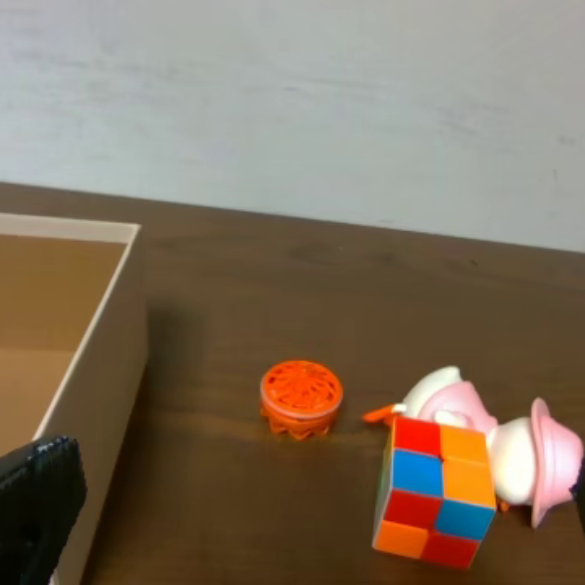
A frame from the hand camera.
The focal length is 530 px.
Input: I'm curious how wide the orange disc is. Give it in centimetres.
Output: 4.8
Input: Who's farther from the camera here, the white duck toy or the colour cube?
Output: white duck toy
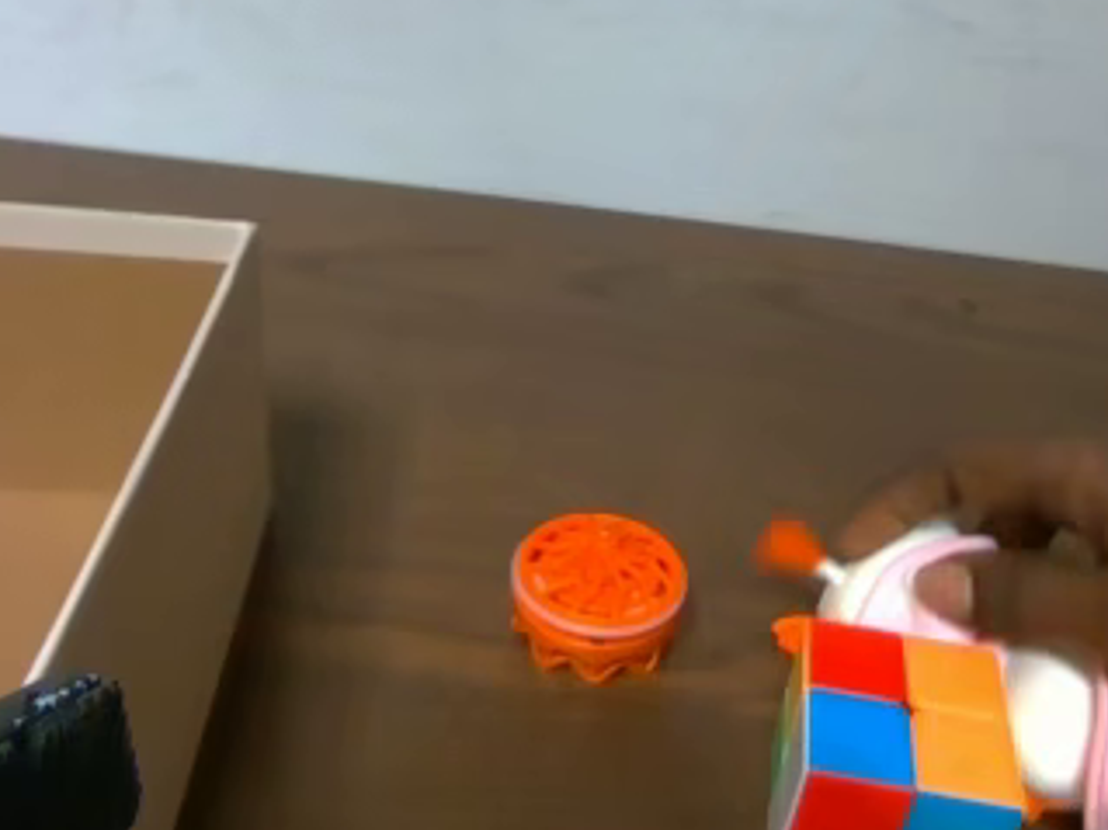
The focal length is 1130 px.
Input: Who's farther from the camera here, the orange disc located at 602,581 or the colour cube?
Output: orange disc
